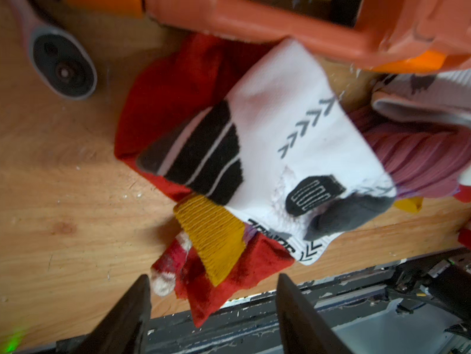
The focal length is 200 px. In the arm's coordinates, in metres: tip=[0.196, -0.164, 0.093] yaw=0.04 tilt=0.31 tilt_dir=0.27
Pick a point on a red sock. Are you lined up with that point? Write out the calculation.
Red sock: pixel (232, 276)
Where the gripper would land: (193, 226)
Offset right in the image ≈ 0.031 m
Offset up in the image ≈ -0.055 m
Image right, in the arm's axes = (cos(yaw), sin(yaw)) = (cos(0.04), sin(0.04)) = (0.999, 0.040)
Image up, in the arm's axes = (-sin(yaw), cos(yaw)) = (-0.040, 0.999)
Move = offset right · image right + offset up · image up = 0.031 · (0.999, 0.040) + (-0.055) · (-0.040, 0.999) = (0.033, -0.054) m
Target = tip + move = (0.196, -0.164) + (0.033, -0.054) = (0.229, -0.218) m
Distance to move = √(0.033² + (-0.054)²) = 0.063 m
Lined up (within 0.02 m)? 0.063 ≥ 0.02, so no
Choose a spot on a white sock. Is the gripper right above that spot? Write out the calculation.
White sock: pixel (277, 122)
Where the gripper would land: (193, 226)
Offset right in the image ≈ 0.049 m
Offset up in the image ≈ 0.064 m
Image right, in the arm's axes = (cos(yaw), sin(yaw)) = (cos(0.04), sin(0.04)) = (0.999, 0.040)
Image up, in the arm's axes = (-sin(yaw), cos(yaw)) = (-0.040, 0.999)
Move = offset right · image right + offset up · image up = 0.049 · (0.999, 0.040) + 0.064 · (-0.040, 0.999) = (0.046, 0.066) m
Target = tip + move = (0.196, -0.164) + (0.046, 0.066) = (0.242, -0.098) m
Distance to move = √(0.046² + 0.066²) = 0.080 m
Lined up (within 0.02 m)? 0.080 ≥ 0.02, so no
